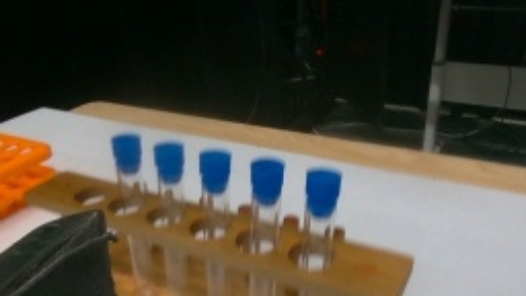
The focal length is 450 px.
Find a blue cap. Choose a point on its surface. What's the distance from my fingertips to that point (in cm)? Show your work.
Where the fingertips would meet: pixel (313, 229), depth ≈ 11.2 cm
Blue cap: pixel (266, 167), depth ≈ 20.9 cm
Forward = object depth - fingertip depth = 20.9 - 11.2 = 9.7 cm
Right of the fingertips ≈ -1.5 cm
Down from the fingertips ≈ -2.3 cm
Straight-line distance = sqrt(forward^2 + right^2 + down^2) = sqrt(9.7^2 + (-1.5)^2 + (-2.3)^2) = 10.1 cm
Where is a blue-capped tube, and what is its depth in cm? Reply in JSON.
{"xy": [126, 140], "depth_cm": 24.6}
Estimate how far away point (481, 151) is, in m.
1.869
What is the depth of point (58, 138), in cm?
58.8
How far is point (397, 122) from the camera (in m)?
2.180
